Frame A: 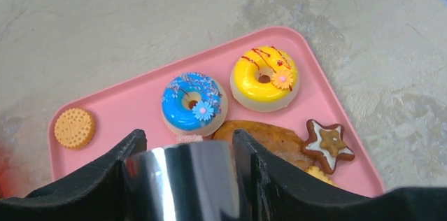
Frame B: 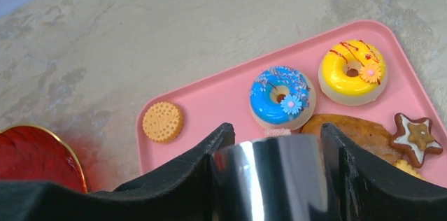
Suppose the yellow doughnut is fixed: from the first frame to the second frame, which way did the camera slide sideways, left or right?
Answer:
left
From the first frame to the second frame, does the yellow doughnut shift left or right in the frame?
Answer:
right
